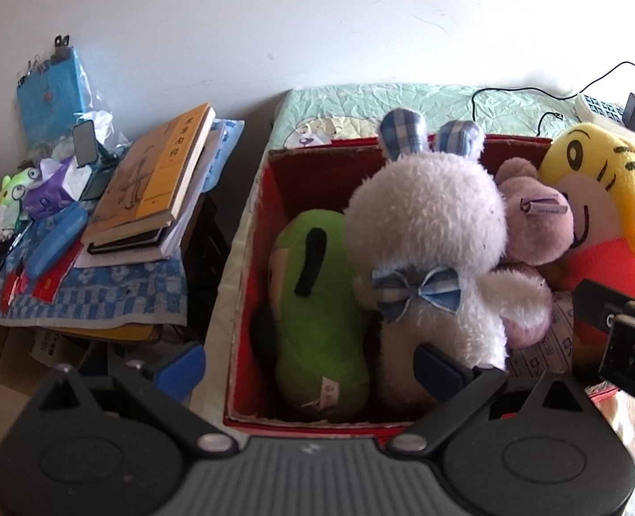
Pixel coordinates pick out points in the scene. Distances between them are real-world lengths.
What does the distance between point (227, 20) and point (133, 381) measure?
1.987 ft

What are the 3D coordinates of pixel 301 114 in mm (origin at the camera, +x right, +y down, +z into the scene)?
(-26, -239, 513)

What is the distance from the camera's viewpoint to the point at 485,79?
510mm

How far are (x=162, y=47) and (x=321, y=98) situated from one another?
1.104 ft

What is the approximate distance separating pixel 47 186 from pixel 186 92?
0.347 meters

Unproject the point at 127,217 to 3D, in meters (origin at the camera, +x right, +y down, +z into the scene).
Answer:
(-0.251, -0.055, 0.385)

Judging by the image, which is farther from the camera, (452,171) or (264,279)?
(264,279)

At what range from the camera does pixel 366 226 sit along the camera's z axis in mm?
142

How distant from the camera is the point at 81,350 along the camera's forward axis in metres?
0.866

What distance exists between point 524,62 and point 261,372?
676mm

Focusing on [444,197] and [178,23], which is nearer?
[444,197]

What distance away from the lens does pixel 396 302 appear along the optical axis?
146 millimetres

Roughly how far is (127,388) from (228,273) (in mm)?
275

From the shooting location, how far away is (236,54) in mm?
521

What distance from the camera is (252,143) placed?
690 millimetres

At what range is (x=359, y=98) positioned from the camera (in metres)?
0.522

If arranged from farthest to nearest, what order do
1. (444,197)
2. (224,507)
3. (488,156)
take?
(488,156) > (444,197) > (224,507)

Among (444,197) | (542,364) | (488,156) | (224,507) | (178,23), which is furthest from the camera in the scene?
(178,23)

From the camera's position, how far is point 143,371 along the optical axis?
3.72 inches

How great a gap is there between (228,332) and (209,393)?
0.062 m

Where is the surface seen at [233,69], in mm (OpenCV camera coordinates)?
(-159, -362, 546)

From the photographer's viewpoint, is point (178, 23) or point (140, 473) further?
point (178, 23)

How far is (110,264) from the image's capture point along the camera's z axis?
395 mm
